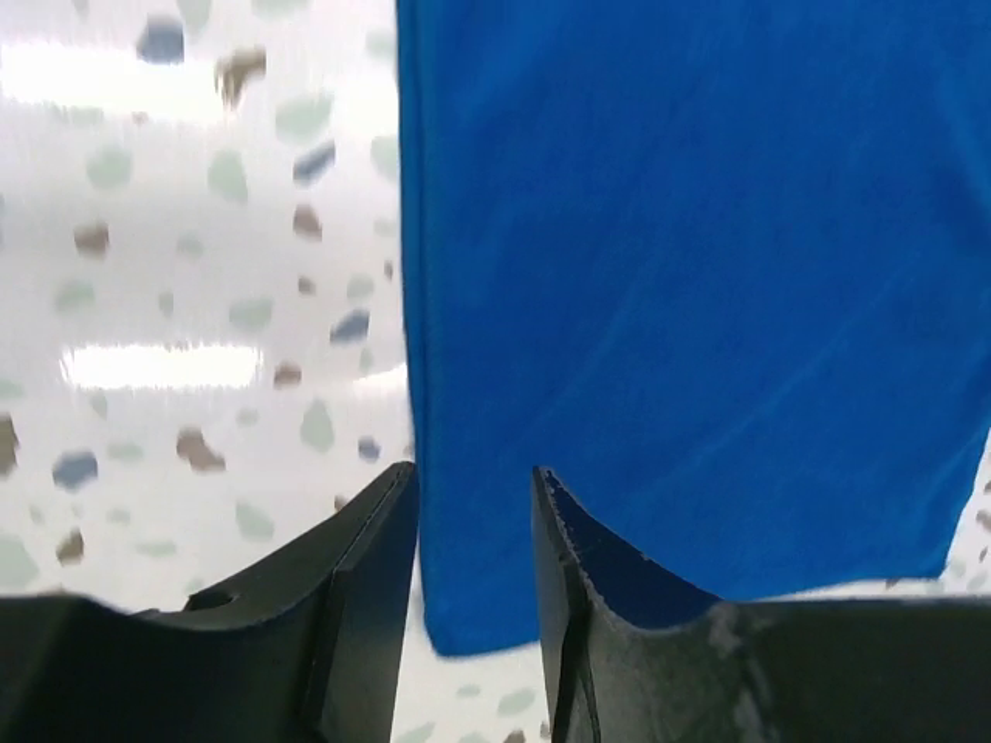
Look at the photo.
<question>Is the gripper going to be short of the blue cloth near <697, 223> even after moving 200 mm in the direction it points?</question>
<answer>No</answer>
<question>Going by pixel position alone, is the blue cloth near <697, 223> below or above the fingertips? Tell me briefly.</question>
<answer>In the 2D image, the blue cloth near <697, 223> is above the fingertips.</answer>
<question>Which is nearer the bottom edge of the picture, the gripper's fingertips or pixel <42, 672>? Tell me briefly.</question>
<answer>Pixel <42, 672> is closer to the bottom edge than the gripper's fingertips.</answer>
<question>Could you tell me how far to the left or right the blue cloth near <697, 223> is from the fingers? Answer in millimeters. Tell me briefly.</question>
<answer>Roughly 86 mm right for the blue cloth near <697, 223>.</answer>
